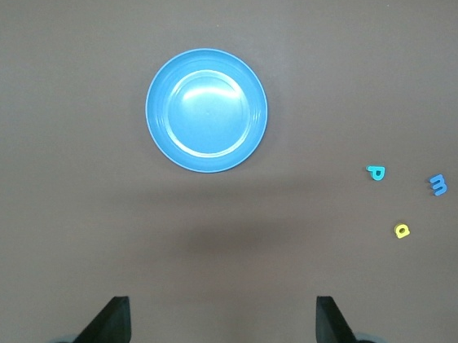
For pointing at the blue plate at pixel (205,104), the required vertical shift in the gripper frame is up.
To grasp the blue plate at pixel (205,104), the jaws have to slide left.
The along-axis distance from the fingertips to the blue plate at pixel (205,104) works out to 0.38 m.
